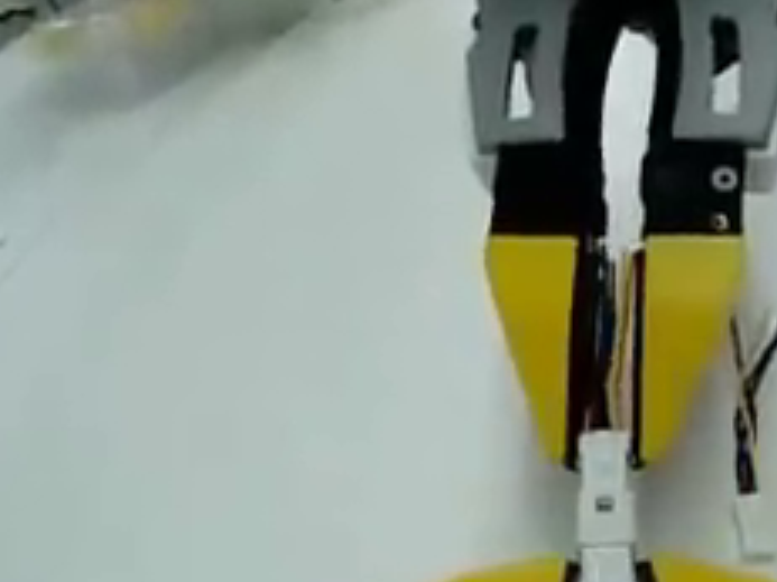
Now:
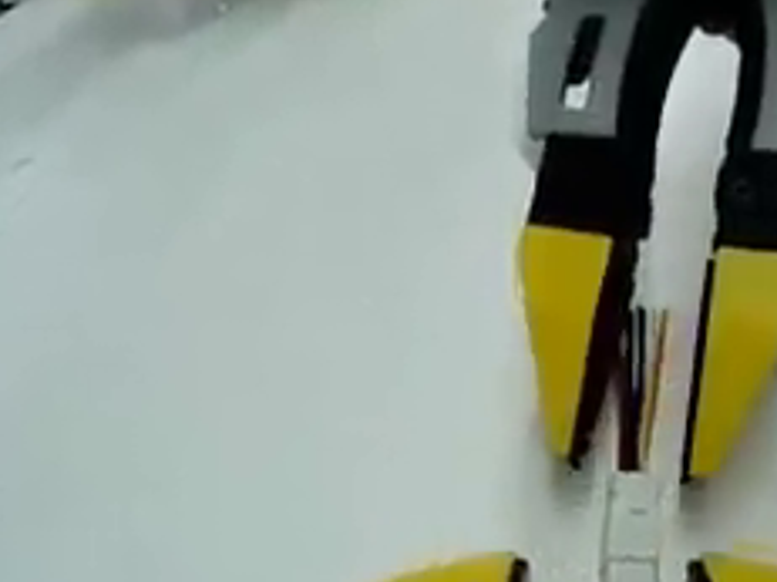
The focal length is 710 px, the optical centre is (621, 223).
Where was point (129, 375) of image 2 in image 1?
[126, 452]
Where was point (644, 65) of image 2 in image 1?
moved
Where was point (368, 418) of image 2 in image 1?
[349, 483]
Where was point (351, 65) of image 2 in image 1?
[306, 134]
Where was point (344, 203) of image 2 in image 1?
[310, 278]
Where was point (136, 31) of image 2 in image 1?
[94, 99]
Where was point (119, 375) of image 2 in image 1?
[116, 452]
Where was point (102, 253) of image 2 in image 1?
[86, 334]
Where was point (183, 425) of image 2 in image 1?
[182, 497]
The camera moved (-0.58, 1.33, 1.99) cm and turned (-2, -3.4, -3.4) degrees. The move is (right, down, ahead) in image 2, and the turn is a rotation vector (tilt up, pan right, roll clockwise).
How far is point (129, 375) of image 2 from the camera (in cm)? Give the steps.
Match in image 1: (126, 452)
Lens distortion: too large to triangulate
Depth by eye ~ 17.6 cm
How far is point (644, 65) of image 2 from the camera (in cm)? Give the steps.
Match in image 1: it moved, so can't triangulate
Depth by eye ~ 16.1 cm
